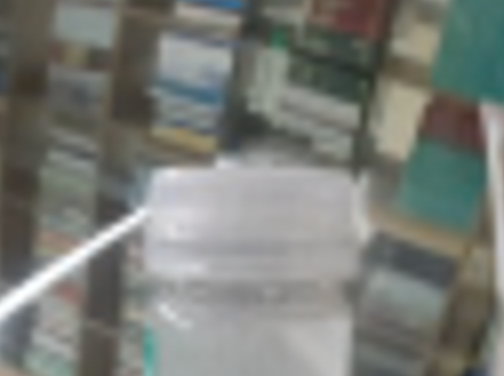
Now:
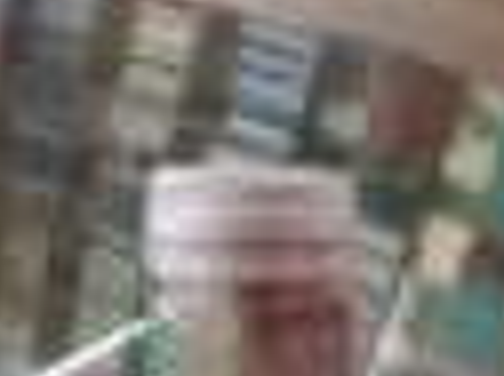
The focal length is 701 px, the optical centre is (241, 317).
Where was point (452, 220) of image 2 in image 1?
[405, 84]
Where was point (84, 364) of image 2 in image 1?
[52, 278]
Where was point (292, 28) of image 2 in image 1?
out of view
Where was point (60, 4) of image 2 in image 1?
out of view
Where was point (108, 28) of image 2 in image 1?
out of view
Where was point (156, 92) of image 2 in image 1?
out of view
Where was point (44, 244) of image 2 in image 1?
out of view
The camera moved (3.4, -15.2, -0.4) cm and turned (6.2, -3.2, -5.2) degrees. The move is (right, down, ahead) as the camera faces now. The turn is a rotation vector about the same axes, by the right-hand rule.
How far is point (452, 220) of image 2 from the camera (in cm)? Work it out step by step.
Same point in image 1: (405, 84)
Lens distortion: too large to triangulate
Depth ≈ 223.5 cm
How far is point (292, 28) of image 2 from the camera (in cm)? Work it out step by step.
Same point in image 1: out of view, so can't triangulate
Depth ≈ 227.7 cm
